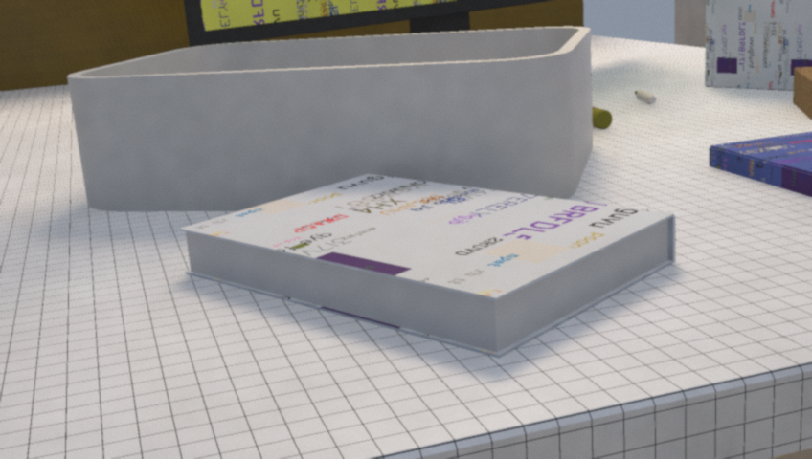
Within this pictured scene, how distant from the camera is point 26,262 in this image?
471 mm

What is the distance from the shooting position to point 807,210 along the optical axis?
46.3 cm

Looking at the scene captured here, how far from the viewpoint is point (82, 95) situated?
1.795 ft

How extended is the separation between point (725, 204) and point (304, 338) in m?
0.239

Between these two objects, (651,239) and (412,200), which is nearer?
(651,239)

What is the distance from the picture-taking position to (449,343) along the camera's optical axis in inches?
13.20

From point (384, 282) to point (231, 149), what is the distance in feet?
0.679

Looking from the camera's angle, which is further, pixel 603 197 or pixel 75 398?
pixel 603 197

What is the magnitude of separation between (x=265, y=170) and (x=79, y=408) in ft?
0.787

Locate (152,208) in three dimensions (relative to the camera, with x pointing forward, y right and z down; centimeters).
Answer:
(55.2, -14.0, -1.1)

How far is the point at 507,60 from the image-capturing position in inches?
18.98

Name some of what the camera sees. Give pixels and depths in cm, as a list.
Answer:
- bin (336, 118): 51.1 cm

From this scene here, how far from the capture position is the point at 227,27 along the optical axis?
737 millimetres

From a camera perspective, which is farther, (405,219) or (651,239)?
(405,219)

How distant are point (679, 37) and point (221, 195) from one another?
112.8 cm

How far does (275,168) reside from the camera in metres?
0.527

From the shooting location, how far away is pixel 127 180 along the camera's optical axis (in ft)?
1.809

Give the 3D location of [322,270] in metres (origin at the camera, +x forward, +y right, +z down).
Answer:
(0.374, -0.031, 0.015)
